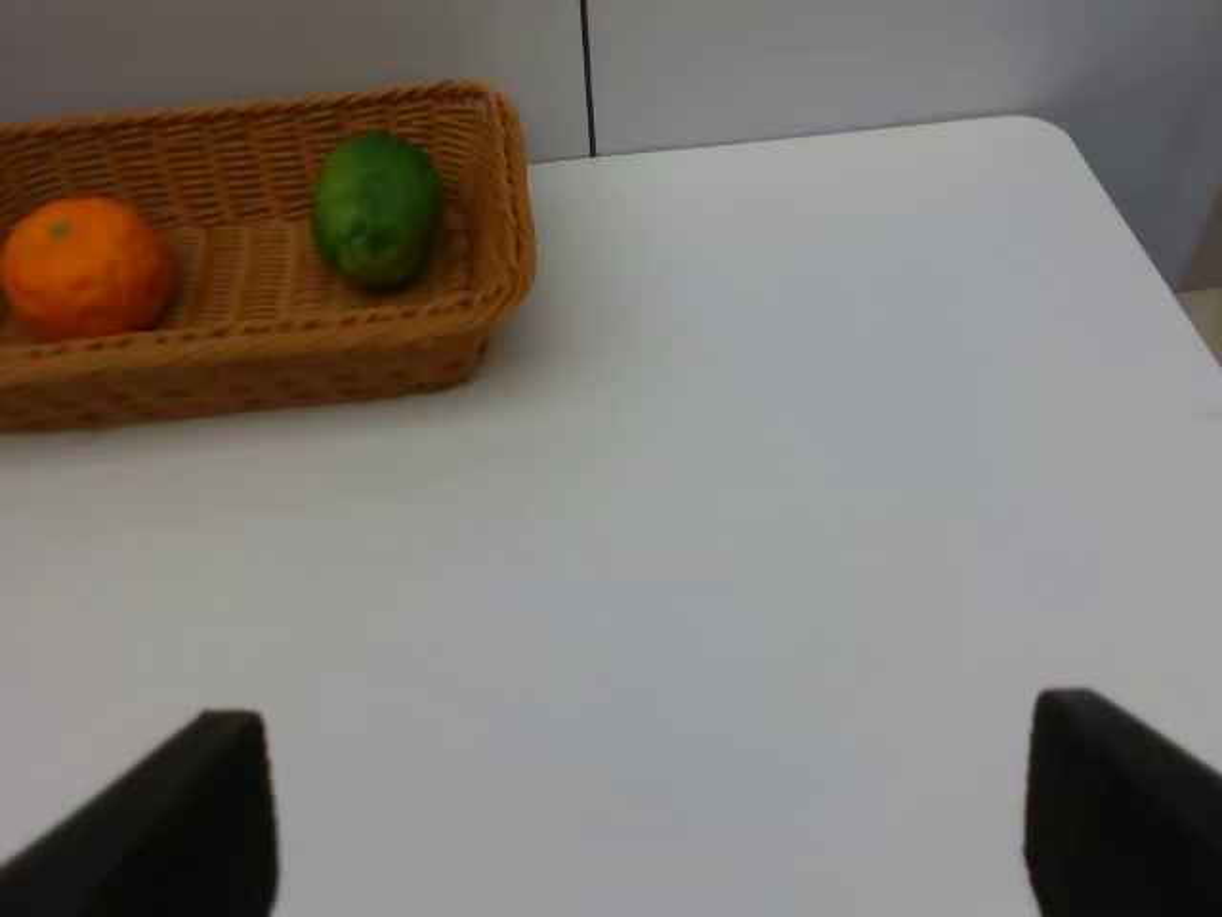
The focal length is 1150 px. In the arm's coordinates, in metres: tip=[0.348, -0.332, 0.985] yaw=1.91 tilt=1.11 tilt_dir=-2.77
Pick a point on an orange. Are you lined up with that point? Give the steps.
Orange: pixel (86, 272)
Spot straight below the gripper: below the picture
Offset right in the picture: about -0.231 m
Offset up in the picture: about 0.319 m
Picture right, in the arm's axes = (cos(yaw), sin(yaw)) = (cos(1.91), sin(1.91)) = (-0.333, 0.943)
Picture up, in the arm's axes = (-sin(yaw), cos(yaw)) = (-0.943, -0.333)
Move = offset right * picture right + offset up * picture up = -0.231 * (-0.333, 0.943) + 0.319 * (-0.943, -0.333) = (-0.224, -0.324) m
New position = tip + move = (0.348, -0.332) + (-0.224, -0.324) = (0.124, -0.656) m
Distance to move = sqrt((-0.224)^2 + (-0.324)^2) = 0.394 m
Lined up (within 0.02 m)? 0.394 >= 0.02, so no
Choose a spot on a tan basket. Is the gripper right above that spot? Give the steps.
Tan basket: pixel (260, 329)
Spot straight below the gripper: below the picture
Offset right in the picture: about -0.150 m
Offset up in the picture: about 0.278 m
Picture right, in the arm's axes = (cos(yaw), sin(yaw)) = (cos(1.91), sin(1.91)) = (-0.333, 0.943)
Picture up, in the arm's axes = (-sin(yaw), cos(yaw)) = (-0.943, -0.333)
Move = offset right * picture right + offset up * picture up = -0.150 * (-0.333, 0.943) + 0.278 * (-0.943, -0.333) = (-0.212, -0.234) m
New position = tip + move = (0.348, -0.332) + (-0.212, -0.234) = (0.136, -0.566) m
Distance to move = sqrt((-0.212)^2 + (-0.234)^2) = 0.316 m
Lined up (within 0.02 m)? 0.316 >= 0.02, so no
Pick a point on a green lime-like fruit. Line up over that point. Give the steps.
Green lime-like fruit: pixel (379, 182)
Spot straight below the gripper: below the picture
Offset right in the picture: about -0.112 m
Offset up in the picture: about 0.356 m
Picture right, in the arm's axes = (cos(yaw), sin(yaw)) = (cos(1.91), sin(1.91)) = (-0.333, 0.943)
Picture up, in the arm's axes = (-sin(yaw), cos(yaw)) = (-0.943, -0.333)
Move = offset right * picture right + offset up * picture up = -0.112 * (-0.333, 0.943) + 0.356 * (-0.943, -0.333) = (-0.298, -0.224) m
New position = tip + move = (0.348, -0.332) + (-0.298, -0.224) = (0.050, -0.556) m
Distance to move = sqrt((-0.298)^2 + (-0.224)^2) = 0.373 m
Lined up already (within 0.02 m)? 0.373 >= 0.02, so no
